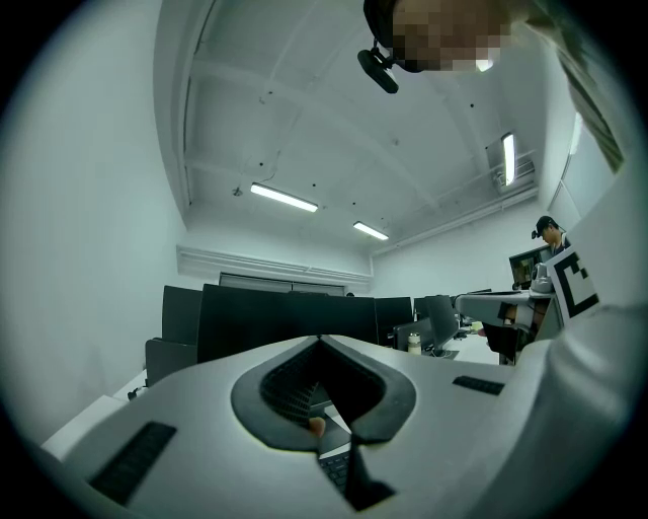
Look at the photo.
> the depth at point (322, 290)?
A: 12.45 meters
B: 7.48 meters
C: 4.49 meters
C: 4.49 meters
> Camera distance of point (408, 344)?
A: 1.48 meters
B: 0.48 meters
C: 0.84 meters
C: 0.84 meters
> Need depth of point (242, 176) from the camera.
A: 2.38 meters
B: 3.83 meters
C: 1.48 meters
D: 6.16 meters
A: 2.38 meters
